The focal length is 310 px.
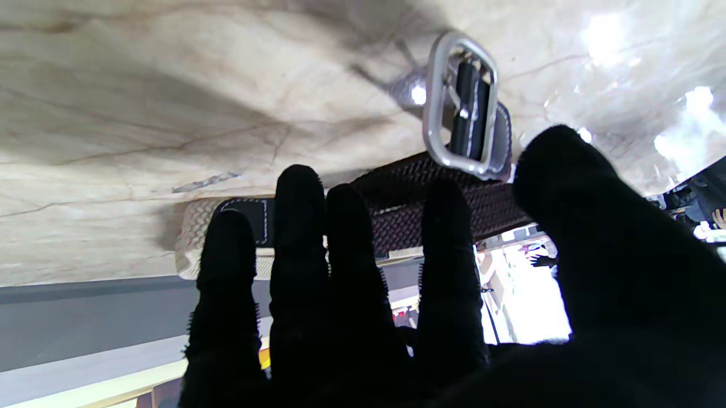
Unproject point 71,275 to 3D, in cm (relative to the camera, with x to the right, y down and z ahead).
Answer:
(-31.3, 7.7, 32.8)

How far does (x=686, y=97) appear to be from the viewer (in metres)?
0.19

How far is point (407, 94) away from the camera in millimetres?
127

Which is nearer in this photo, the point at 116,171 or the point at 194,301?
the point at 116,171

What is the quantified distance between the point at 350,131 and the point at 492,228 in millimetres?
124

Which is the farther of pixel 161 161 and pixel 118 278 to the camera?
pixel 118 278

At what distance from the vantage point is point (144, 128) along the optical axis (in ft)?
0.38

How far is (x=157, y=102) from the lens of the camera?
10.3cm

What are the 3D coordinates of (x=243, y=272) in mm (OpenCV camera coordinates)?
(-42, 24, 109)

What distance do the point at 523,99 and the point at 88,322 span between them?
1.614ft

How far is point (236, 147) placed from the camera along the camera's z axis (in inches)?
5.57

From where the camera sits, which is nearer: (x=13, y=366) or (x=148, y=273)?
(x=13, y=366)

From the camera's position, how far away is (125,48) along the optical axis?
0.08 m

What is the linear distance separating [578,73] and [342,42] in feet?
0.37

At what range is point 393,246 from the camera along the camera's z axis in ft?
0.64

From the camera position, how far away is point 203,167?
15.3 centimetres

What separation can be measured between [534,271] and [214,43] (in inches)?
123.61
